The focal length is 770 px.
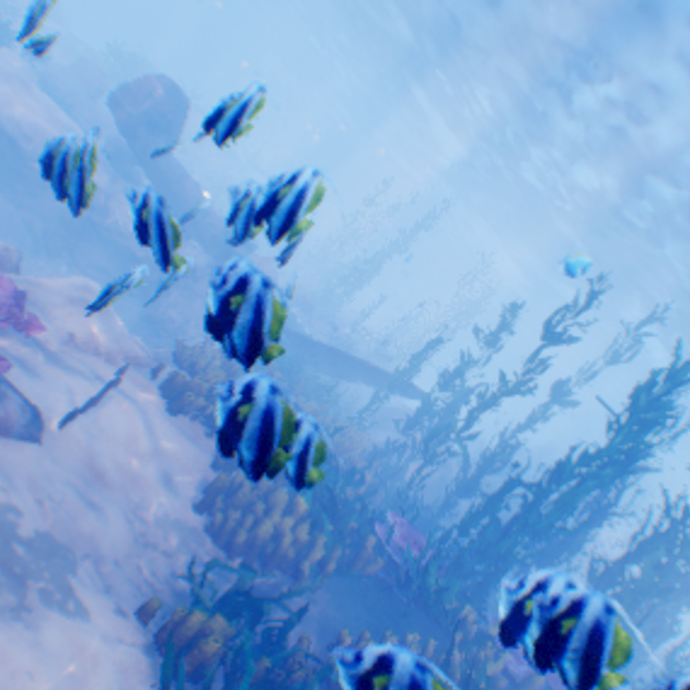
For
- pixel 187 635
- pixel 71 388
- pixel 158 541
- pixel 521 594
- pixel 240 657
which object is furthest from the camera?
pixel 71 388

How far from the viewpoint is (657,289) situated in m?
33.3

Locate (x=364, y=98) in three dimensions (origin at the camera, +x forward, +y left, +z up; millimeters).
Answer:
(56474, -1757, 18005)

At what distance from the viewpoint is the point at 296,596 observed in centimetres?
988

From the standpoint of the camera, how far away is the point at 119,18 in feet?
189

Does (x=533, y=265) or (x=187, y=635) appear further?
(x=533, y=265)

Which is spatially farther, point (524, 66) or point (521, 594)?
point (524, 66)

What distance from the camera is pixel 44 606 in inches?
258

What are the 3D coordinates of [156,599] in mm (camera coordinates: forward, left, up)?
(7654, 1751, -2431)

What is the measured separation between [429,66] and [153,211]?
3423cm

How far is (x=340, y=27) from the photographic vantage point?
149ft

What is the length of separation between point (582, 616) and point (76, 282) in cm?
1005

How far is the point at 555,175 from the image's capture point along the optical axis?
32.9m

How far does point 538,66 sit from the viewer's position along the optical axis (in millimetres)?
25279

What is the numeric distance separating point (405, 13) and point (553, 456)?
24693mm

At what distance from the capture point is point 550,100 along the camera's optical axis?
26.7 meters

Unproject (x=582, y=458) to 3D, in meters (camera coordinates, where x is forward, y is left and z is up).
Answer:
(11.57, -3.70, -1.74)

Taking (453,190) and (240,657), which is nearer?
(240,657)

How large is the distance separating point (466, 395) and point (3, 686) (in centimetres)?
1418

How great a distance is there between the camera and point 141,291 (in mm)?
21072

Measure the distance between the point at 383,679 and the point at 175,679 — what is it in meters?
4.28

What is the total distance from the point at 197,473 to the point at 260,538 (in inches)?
57.2

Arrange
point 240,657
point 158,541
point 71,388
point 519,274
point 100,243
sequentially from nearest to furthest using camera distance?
point 240,657 < point 158,541 < point 71,388 < point 100,243 < point 519,274
